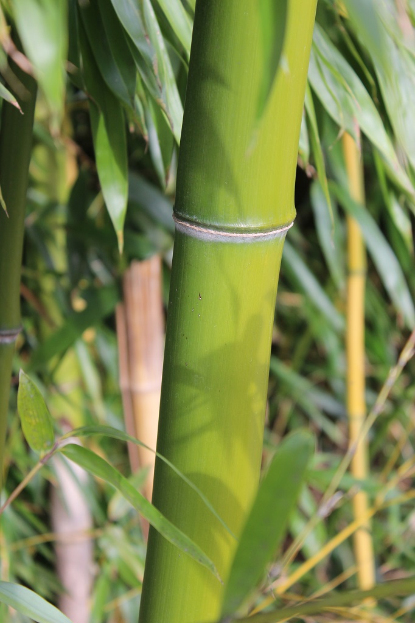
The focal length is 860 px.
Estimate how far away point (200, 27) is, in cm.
42.7
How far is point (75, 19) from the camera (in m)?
0.535
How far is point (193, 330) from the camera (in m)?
0.466
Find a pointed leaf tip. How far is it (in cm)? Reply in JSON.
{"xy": [34, 415], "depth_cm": 46.4}
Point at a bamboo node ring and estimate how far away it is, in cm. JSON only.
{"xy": [228, 234], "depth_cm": 45.5}
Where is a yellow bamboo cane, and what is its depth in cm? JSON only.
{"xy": [358, 361], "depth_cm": 105.7}
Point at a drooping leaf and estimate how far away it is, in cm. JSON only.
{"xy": [107, 139], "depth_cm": 55.2}
